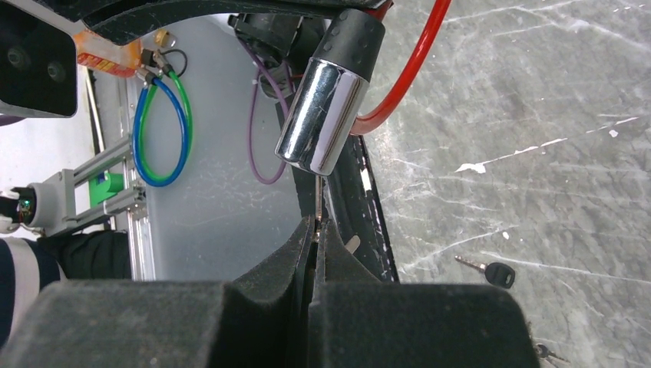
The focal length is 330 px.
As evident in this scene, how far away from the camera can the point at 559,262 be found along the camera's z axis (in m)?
0.339

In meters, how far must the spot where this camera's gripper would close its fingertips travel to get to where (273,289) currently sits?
0.079

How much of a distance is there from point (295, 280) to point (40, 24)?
166 mm

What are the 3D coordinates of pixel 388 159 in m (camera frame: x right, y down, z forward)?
(0.075, -0.031, 0.441)

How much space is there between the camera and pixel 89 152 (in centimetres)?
239.4

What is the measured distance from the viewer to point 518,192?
362mm

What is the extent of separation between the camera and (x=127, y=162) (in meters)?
0.757

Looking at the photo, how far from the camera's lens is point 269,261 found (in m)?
0.094

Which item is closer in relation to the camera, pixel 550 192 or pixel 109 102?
pixel 550 192

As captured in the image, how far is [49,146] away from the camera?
2198mm

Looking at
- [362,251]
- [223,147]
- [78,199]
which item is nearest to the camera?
[362,251]

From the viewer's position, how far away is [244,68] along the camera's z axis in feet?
1.914

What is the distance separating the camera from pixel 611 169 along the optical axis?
1.062 feet

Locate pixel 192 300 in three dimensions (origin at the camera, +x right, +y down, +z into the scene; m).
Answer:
(-0.014, 0.012, 0.032)

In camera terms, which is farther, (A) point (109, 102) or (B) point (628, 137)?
(A) point (109, 102)

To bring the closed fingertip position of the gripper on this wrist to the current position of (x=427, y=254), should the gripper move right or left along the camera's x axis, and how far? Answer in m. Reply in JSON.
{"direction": "right", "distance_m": 0.123}

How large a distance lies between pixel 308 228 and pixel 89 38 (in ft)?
2.510

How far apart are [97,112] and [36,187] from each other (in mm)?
2039

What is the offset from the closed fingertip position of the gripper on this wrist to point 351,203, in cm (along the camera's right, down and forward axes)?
(3.3, 1.0, 31.3)

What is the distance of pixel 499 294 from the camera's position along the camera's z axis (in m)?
0.033

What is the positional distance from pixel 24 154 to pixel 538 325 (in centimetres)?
276.6

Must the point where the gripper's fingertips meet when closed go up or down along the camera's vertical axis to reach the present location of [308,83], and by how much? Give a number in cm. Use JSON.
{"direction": "up", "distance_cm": 5.5}

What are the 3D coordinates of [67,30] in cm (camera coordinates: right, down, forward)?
(-12.7, -7.3, 15.8)

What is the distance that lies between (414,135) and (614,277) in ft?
0.821

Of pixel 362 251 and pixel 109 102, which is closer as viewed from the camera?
pixel 362 251

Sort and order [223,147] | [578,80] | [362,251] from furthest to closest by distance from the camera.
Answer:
[223,147], [362,251], [578,80]

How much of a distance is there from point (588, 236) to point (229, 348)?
399 millimetres
